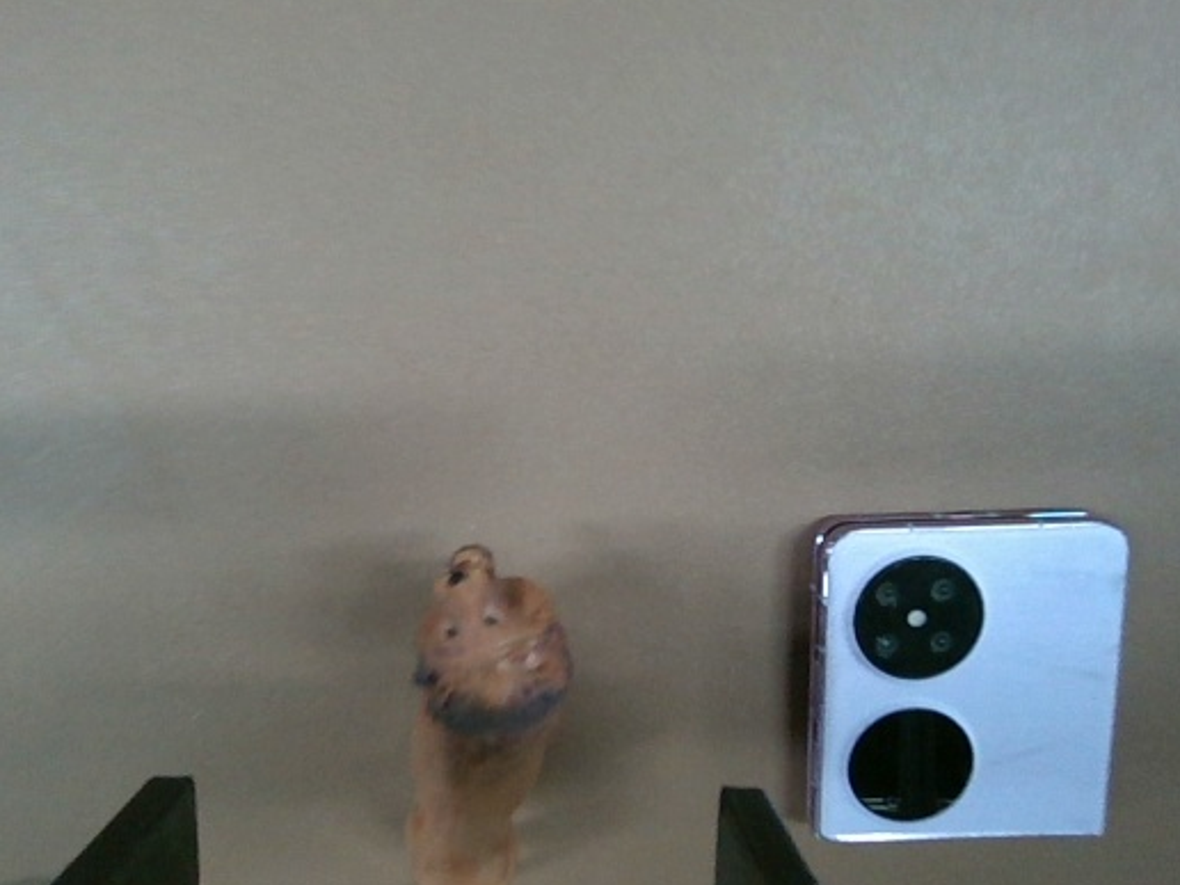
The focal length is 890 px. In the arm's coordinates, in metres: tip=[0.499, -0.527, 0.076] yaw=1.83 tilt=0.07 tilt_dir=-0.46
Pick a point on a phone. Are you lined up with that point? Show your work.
Phone: pixel (968, 627)
Spot straight below the gripper: (476, 759)
Error right in the picture ~ 0.118 m
Error up in the picture ~ 0.024 m
Picture right, in the arm's axes = (cos(yaw), sin(yaw)) = (cos(1.83), sin(1.83)) = (-0.256, 0.967)
Picture up, in the arm's axes = (-sin(yaw), cos(yaw)) = (-0.967, -0.256)
Move = error right * picture right + error up * picture up = 0.118 * (-0.256, 0.967) + 0.024 * (-0.967, -0.256) = (-0.053, 0.108) m
New position = tip + move = (0.499, -0.527) + (-0.053, 0.108) = (0.446, -0.419) m
Length of the move = sqrt((-0.053)**2 + 0.108**2) = 0.120 m
Lined up (within 0.02 m)? 0.120 >= 0.02, so no
